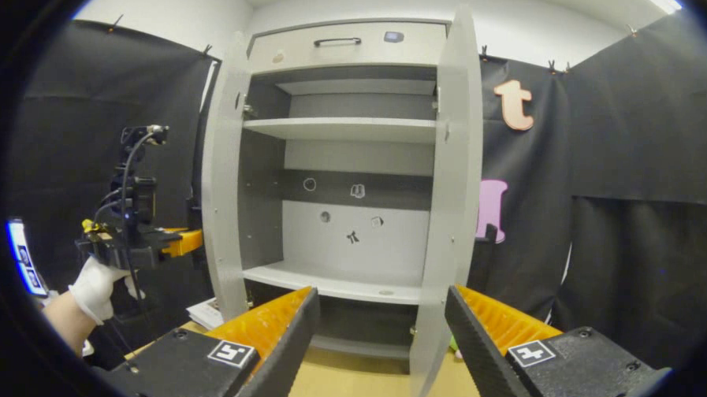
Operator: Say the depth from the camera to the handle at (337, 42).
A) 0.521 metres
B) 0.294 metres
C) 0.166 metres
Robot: C
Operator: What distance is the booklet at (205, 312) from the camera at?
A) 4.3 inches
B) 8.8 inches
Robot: B
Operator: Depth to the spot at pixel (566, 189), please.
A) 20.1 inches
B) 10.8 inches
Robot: B
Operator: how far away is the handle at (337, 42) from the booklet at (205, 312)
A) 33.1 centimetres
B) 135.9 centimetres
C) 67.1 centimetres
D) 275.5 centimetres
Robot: A
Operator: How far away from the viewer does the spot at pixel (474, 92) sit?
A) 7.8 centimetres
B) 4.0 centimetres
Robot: A
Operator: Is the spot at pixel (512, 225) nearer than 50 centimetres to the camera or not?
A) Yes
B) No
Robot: A
